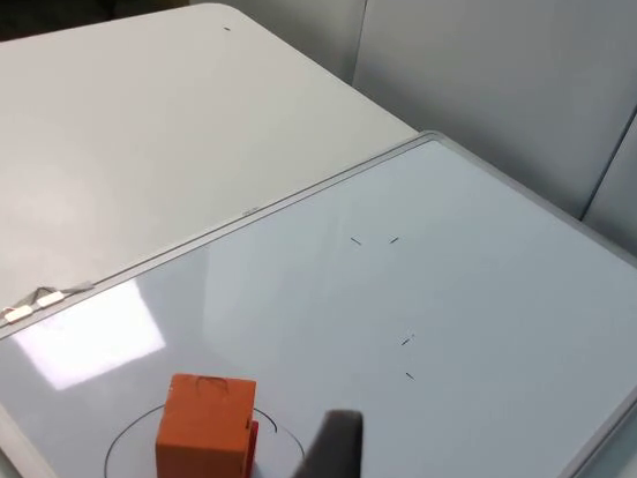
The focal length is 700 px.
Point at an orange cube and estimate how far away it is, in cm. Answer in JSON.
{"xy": [203, 437], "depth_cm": 40.2}
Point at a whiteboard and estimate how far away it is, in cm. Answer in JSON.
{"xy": [411, 292], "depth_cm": 66.9}
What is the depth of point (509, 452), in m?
0.558
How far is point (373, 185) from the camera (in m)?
0.786
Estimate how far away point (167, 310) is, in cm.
59.9
